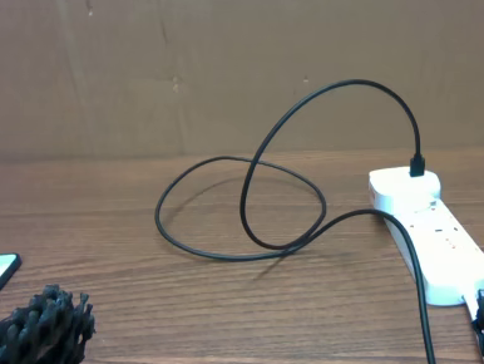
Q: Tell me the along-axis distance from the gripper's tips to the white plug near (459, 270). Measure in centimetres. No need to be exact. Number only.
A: 20
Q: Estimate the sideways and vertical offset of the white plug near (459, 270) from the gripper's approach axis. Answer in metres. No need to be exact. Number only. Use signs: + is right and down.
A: [+0.14, +0.14]
